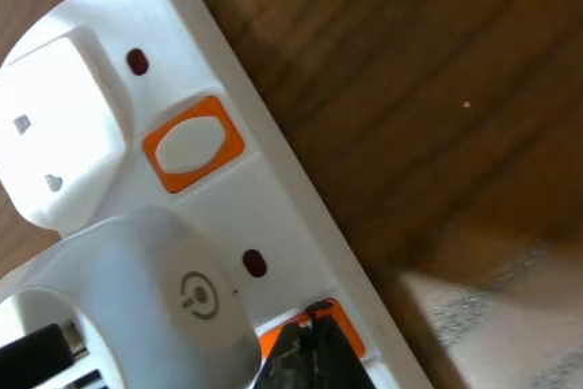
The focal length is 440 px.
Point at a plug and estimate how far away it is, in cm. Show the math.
Pixel: (50, 126)
Endpoints: (19, 60), (98, 205)
Apparent span = √((98 − 19)² + (205 − 60)²) = 165 px
Physical span ≈ 4.4 cm
Depth = focal length × physical span / apparent span = 440 × 4.4 / 165 = 11.7 cm
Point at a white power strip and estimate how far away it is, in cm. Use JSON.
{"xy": [163, 138], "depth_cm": 10.5}
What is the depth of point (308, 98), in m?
0.115
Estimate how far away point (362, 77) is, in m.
0.109
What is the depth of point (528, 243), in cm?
10.1
